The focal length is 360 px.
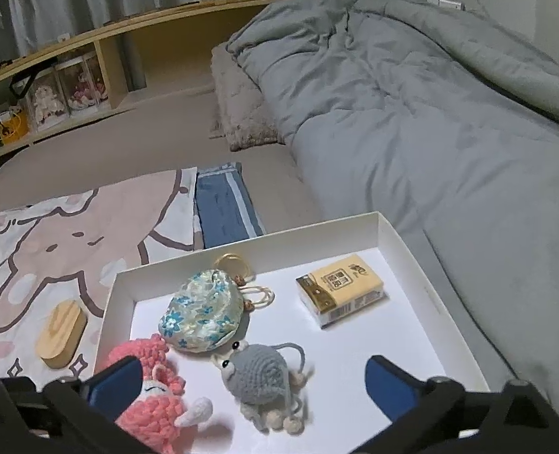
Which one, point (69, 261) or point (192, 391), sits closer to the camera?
point (192, 391)

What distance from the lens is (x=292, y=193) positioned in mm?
616

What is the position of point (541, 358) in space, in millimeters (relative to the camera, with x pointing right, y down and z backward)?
(179, 81, -185)

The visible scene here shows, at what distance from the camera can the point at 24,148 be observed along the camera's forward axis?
3.473ft

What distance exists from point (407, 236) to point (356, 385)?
6.72 inches

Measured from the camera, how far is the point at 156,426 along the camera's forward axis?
0.238m

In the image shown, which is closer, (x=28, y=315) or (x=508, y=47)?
(x=28, y=315)

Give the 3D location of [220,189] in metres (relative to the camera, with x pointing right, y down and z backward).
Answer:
(-0.097, -0.064, -0.600)

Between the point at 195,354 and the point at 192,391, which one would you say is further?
the point at 195,354

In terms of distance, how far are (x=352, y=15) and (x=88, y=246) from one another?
0.785 metres

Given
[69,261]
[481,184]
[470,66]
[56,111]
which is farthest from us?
[56,111]

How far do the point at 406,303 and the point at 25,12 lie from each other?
160.1 centimetres

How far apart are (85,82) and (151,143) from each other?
1.637 ft

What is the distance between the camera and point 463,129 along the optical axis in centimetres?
39.1

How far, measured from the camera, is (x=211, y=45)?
1.251 m

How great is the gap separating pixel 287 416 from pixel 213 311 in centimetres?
13.0

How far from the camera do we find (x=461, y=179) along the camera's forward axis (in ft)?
1.105

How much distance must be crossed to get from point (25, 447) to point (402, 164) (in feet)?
1.449

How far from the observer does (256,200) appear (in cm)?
60.4

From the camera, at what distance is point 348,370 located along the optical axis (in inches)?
11.99

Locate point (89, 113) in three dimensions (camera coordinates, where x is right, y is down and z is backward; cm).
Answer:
(-63.7, -40.6, -108.0)

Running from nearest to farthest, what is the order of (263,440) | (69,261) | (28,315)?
(263,440) < (28,315) < (69,261)

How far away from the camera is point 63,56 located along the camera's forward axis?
0.990 meters
